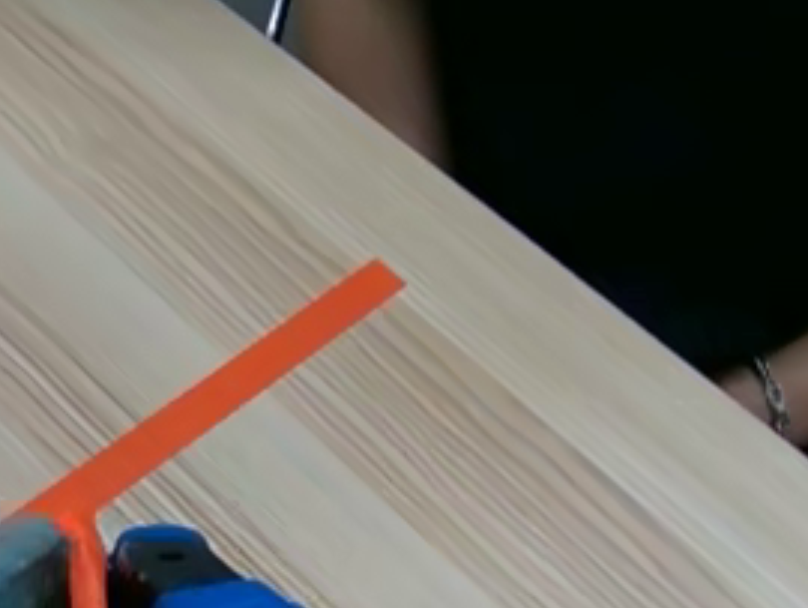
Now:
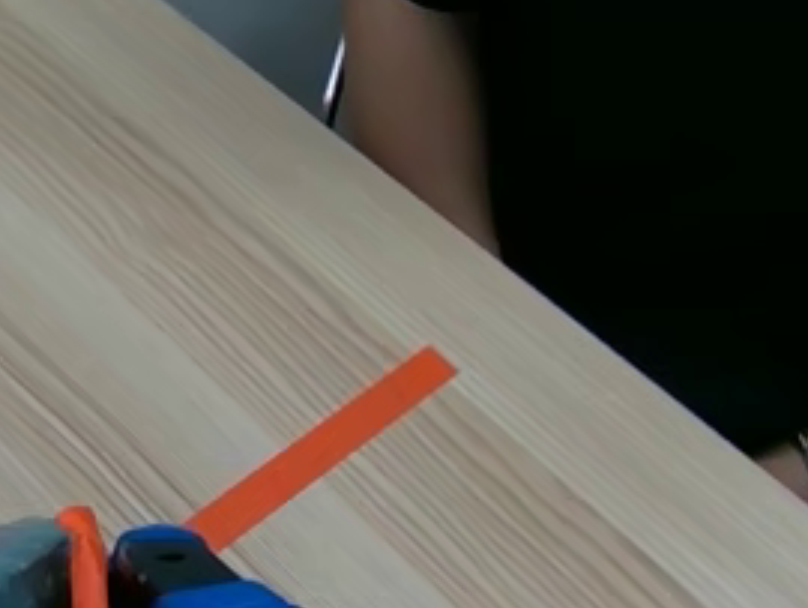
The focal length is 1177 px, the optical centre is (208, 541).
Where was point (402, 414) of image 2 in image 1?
[349, 326]
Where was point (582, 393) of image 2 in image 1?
[531, 306]
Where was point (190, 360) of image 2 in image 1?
[130, 271]
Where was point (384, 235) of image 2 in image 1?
[330, 147]
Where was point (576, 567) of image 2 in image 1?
[526, 479]
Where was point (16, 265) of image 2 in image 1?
out of view
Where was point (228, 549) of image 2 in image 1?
[173, 463]
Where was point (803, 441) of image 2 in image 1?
[759, 364]
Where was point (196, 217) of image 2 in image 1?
[136, 127]
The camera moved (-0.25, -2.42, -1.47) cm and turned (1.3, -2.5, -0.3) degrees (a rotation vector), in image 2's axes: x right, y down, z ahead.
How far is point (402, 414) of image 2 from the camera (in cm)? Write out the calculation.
In image 1: (349, 326)
Lens distortion: small
Corrected for the turn = (349, 326) rotated by (-1.3, 2.5, 0.3) degrees = (402, 353)
Disparity in y = 353 - 414 = -61 px
Pixels from centre = 353 - 541 = -188 px
Depth = (focal length × move down - pixels from centre × move ahead) / disparity = (1177 × (-2.42) - (-188) × (-1.47)) / (-61) = (-2848.34 - 276.36) / (-61) = -3124.7 / (-61) = 51.2 cm
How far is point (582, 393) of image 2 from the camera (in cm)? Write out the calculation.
In image 1: (531, 306)
Lens distortion: small
Corrected for the turn = (531, 306) rotated by (-1.3, 2.5, 0.3) degrees = (587, 333)
Disparity in y = 333 - 393 = -60 px
Pixels from centre = 333 - 541 = -208 px
Depth = (focal length × move down - pixels from centre × move ahead) / disparity = (1177 × (-2.42) - (-208) × (-1.47)) / (-60) = (-2848.34 - 305.76) / (-60) = -3154.1 / (-60) = 52.6 cm
